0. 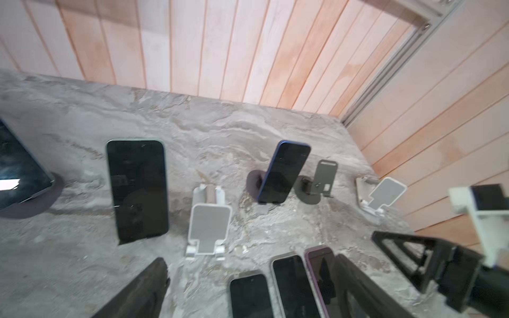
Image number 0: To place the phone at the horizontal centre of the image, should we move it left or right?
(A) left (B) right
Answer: B
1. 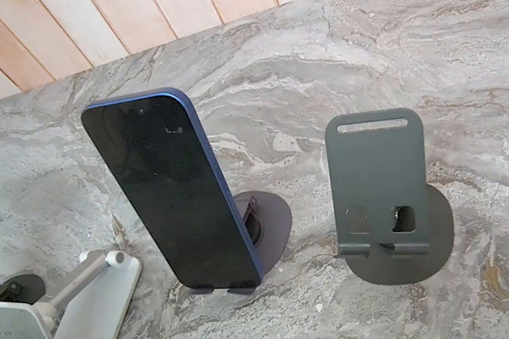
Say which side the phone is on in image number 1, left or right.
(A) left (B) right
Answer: A
